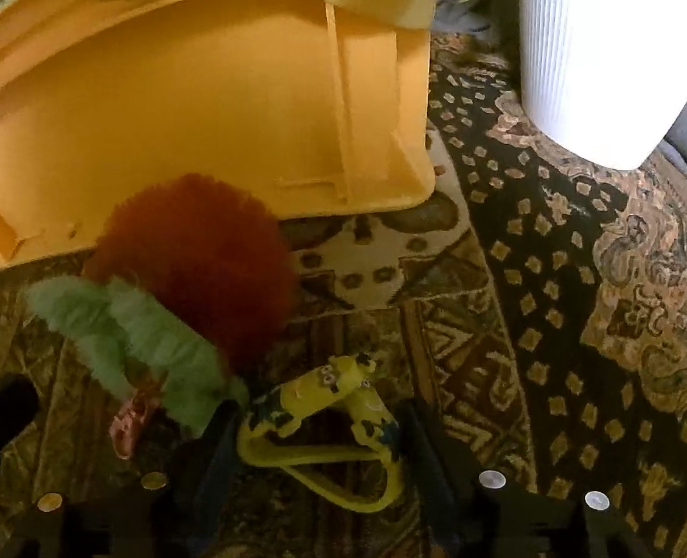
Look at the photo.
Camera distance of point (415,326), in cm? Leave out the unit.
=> 14.1
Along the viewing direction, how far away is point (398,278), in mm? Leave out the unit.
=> 154
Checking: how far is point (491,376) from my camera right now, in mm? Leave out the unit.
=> 127
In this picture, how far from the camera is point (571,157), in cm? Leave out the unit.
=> 20.0
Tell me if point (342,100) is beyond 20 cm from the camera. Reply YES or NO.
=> NO
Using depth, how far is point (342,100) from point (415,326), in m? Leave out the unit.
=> 0.088
